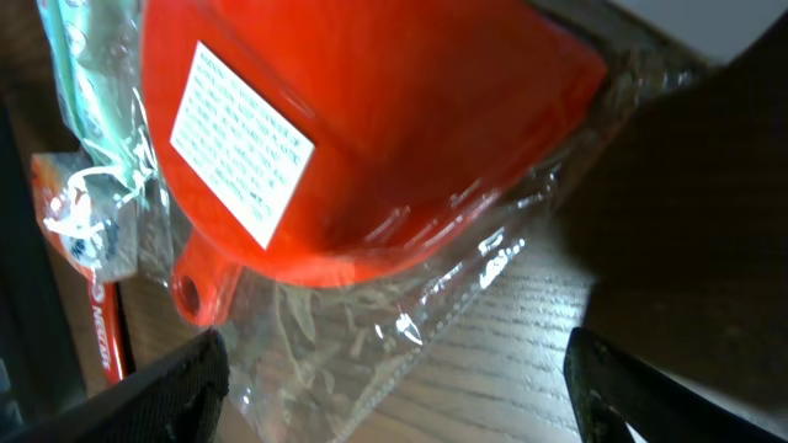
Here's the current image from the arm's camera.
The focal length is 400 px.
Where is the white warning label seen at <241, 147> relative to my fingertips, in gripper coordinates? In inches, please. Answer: In the end effector's own frame, reaching the white warning label seen at <241, 147> takes a move of 1.9 inches to the left, 1.5 inches up and 2.2 inches forward.
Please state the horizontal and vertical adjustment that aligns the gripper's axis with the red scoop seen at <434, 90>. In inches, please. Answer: To center the red scoop seen at <434, 90> on the tool axis, the gripper moves 0.4 inches to the right and 2.4 inches up.
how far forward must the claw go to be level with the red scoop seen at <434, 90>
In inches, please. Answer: The remaining forward travel before the fingers are even with the red scoop seen at <434, 90> is 1.1 inches.
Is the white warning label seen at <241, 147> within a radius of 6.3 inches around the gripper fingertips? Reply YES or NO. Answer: YES
